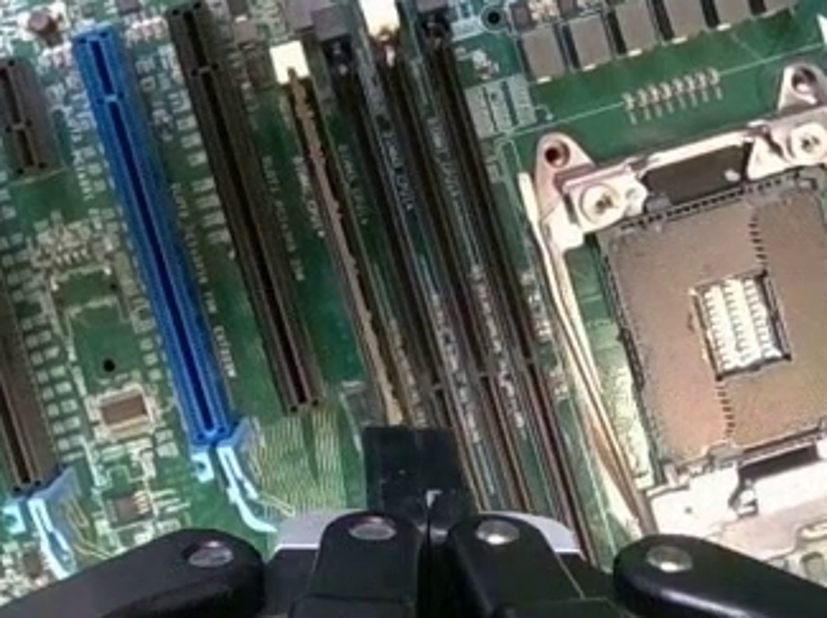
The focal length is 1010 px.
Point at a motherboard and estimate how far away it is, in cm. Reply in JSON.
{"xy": [156, 316], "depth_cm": 21.0}
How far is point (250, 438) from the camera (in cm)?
22.1
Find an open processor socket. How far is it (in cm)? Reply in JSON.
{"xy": [744, 316], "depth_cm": 21.9}
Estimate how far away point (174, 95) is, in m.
0.22
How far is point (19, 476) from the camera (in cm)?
21.0
